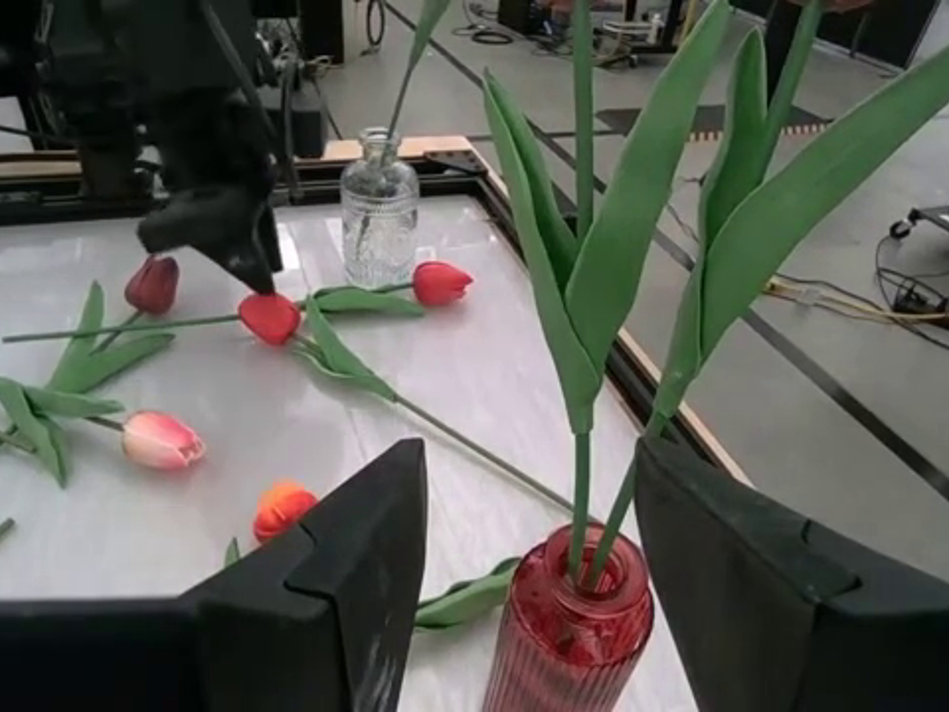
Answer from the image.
> Determine the left-right offset of the red tulip from the fingertips. Answer in centimetres.
left by 16.1 cm
> What's the camera depth reading for the red vase in centimetres?
20.3 cm
> gripper to the red vase: go left or go right?
right
> how far in front of the tool tip is the red tulip, along the approach
Answer in centimetres.
35.9 cm
> How far do you have to raise or lower the gripper, in its own frame, to point straight at the red vase in centimetres?
down by 9.8 cm
